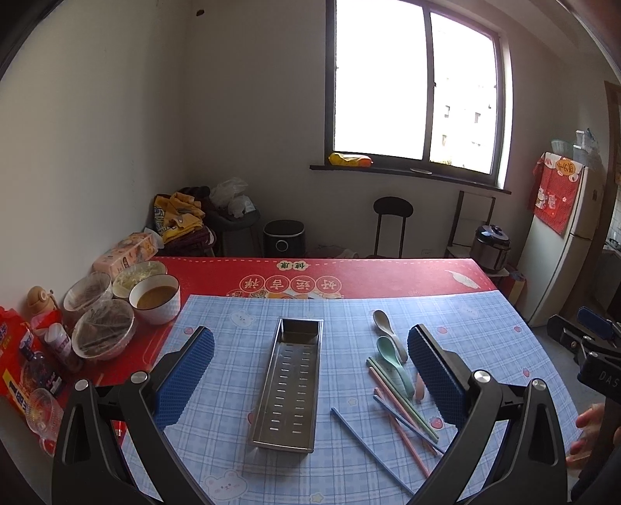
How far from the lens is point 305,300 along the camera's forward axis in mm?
610

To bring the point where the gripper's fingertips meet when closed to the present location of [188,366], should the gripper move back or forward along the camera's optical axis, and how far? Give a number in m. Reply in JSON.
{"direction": "back", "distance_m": 0.046}

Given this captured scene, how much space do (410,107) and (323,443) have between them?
1.72m

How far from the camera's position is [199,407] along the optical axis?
33.6cm

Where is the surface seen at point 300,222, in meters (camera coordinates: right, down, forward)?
(-0.051, -0.216, 1.418)

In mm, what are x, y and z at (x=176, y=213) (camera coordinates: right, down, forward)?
(-616, -207, 979)

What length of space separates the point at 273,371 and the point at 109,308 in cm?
43.0

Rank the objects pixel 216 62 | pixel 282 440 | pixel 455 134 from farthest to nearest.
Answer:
pixel 455 134 → pixel 216 62 → pixel 282 440

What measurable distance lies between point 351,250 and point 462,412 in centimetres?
150.9

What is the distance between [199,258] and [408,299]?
69.1 cm

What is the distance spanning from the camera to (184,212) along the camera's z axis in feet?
3.29

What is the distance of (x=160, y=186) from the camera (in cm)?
100.4

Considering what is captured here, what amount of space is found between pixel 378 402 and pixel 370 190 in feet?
4.08

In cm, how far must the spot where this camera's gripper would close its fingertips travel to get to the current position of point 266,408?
32.4

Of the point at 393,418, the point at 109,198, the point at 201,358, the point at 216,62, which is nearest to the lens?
the point at 201,358

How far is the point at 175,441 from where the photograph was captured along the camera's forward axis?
0.27 m

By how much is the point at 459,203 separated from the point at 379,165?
0.64 meters

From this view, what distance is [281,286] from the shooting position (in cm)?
66.5

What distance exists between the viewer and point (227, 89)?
1074 mm

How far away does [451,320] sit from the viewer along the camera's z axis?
0.53 meters

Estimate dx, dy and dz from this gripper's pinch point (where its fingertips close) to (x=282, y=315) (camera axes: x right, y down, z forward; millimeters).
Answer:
(-62, 102, 432)

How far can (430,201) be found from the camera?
140.5 centimetres

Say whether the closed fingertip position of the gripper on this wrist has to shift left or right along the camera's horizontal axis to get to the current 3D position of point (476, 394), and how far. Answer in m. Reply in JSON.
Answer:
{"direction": "right", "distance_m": 0.057}

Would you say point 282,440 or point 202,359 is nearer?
point 202,359

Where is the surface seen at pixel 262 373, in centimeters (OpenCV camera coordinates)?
(-8.9, 22.2, 41.9)

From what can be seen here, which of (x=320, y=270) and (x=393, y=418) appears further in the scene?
(x=320, y=270)

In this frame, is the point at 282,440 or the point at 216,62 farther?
the point at 216,62
